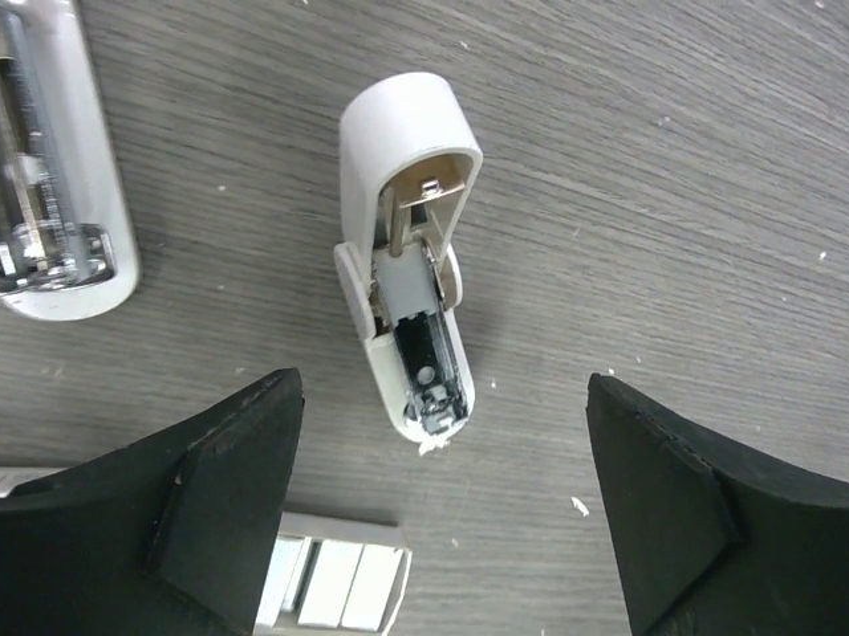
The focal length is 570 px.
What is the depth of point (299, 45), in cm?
14.8
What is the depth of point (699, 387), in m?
0.22
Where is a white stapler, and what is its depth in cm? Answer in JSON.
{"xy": [411, 158], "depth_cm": 9.4}
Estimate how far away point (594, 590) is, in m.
0.22
